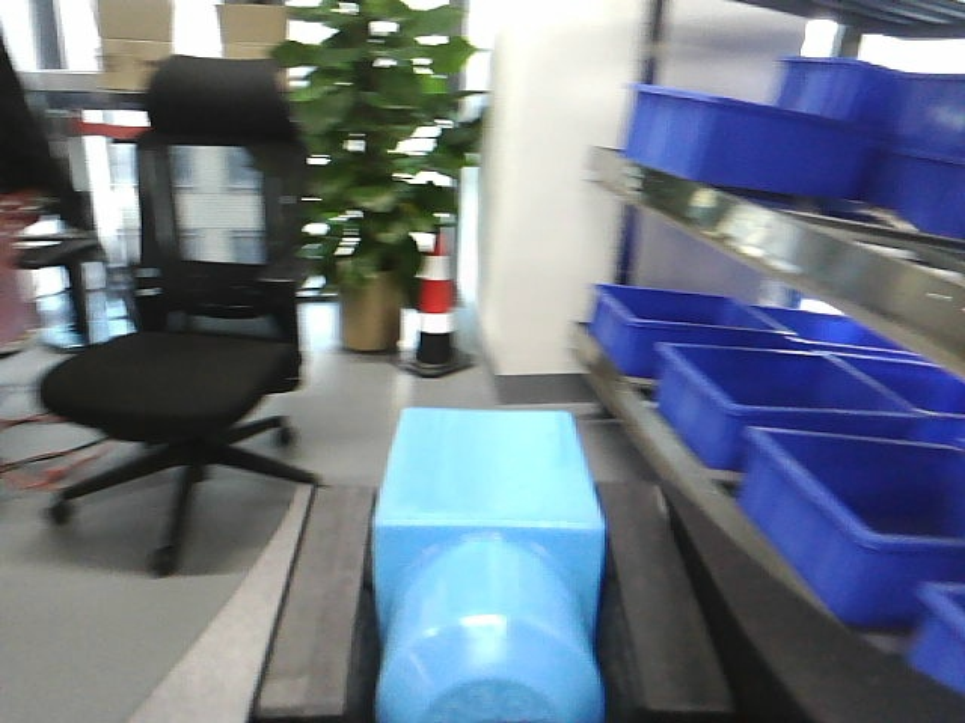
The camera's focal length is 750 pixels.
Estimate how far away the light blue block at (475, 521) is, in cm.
9.5
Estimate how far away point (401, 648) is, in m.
0.084
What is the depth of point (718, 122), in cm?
151.2
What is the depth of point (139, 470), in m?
2.016
